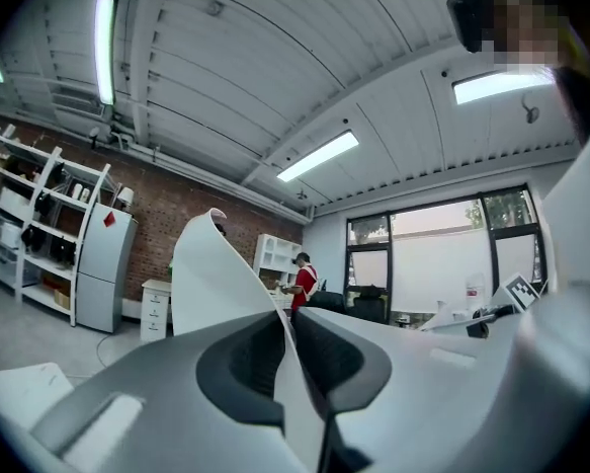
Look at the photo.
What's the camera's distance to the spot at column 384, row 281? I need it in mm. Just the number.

2461

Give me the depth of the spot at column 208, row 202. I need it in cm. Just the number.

241.9

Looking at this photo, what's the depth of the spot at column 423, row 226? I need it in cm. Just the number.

215.8

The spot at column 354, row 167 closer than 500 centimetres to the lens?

Yes

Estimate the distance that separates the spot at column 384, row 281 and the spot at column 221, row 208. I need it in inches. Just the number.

126.1

